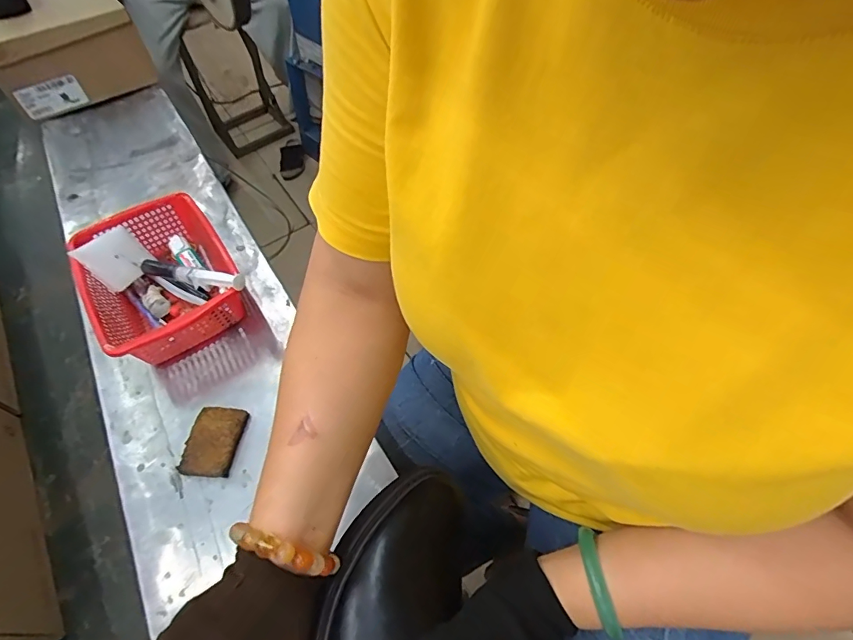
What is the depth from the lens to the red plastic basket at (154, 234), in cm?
54.5
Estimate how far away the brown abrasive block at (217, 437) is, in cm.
45.0
